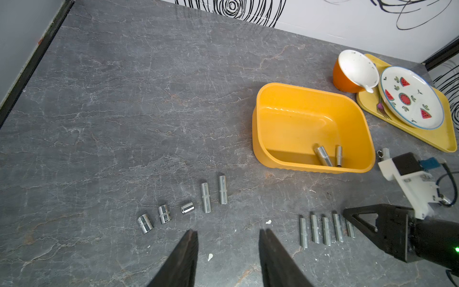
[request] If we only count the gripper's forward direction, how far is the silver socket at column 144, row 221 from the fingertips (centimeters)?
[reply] Estimated 11.1cm.
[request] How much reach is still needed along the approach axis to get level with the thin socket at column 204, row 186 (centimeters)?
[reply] Approximately 16.3cm.
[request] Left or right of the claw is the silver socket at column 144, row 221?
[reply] Left!
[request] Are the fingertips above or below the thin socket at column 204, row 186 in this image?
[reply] The fingertips appear below the thin socket at column 204, row 186 in the image.
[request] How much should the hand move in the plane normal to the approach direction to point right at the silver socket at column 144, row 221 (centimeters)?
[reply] Move the gripper 13.1cm to the left and 12.6cm down.
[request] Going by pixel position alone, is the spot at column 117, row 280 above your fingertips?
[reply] No.
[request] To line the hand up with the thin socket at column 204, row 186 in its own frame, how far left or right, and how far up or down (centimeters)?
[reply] The alignment correction needed for the thin socket at column 204, row 186 in the gripper's frame is 4.1cm to the left and 10.5cm down.
